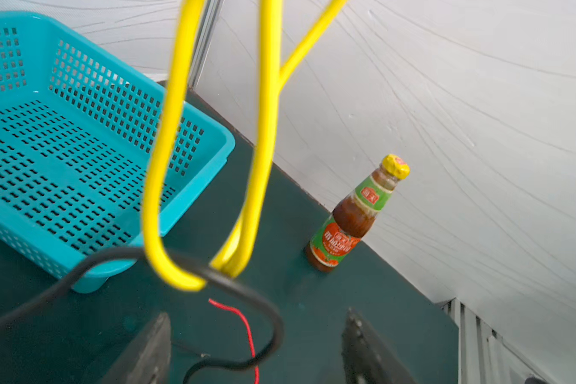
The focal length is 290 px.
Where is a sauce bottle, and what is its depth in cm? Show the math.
Location: (349, 222)
Endpoints: (312, 265), (402, 159)
Span in the image = sqrt((402 - 312)^2 + (265 - 159)^2) = 139 px
Physical span: about 18.9 cm
Depth = focal length * physical span / span in the image = 290 * 18.9 / 139 = 39.4 cm
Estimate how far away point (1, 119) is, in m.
0.386
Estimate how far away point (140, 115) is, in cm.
43.0
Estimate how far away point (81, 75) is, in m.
0.429
